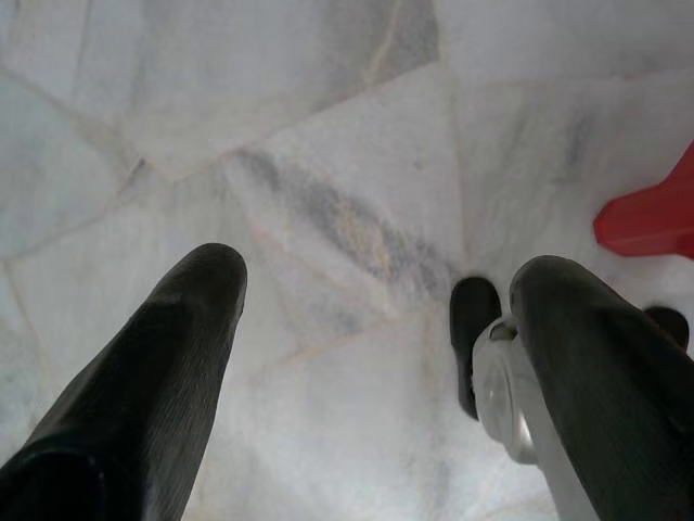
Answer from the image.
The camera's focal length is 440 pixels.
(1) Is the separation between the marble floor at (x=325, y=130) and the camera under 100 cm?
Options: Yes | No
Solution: Yes
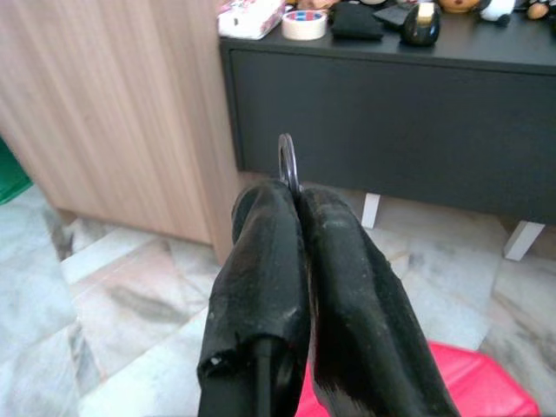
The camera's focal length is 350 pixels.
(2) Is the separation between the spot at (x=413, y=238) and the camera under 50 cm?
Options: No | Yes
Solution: No
